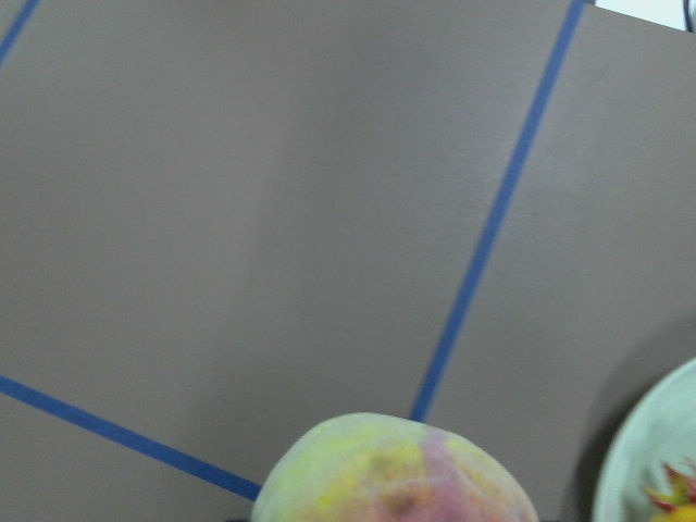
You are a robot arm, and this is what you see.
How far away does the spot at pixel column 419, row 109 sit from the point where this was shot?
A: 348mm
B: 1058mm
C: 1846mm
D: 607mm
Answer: A
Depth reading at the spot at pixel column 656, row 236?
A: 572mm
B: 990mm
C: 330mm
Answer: C
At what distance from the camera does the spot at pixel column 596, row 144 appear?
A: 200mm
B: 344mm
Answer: B
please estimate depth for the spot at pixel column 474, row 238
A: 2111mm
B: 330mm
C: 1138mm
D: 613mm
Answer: B
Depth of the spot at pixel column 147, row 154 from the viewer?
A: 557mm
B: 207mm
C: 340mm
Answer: C
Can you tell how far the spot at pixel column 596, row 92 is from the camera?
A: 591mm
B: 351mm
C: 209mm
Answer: B
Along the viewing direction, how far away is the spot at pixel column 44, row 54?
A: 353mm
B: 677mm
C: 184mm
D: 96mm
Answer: A
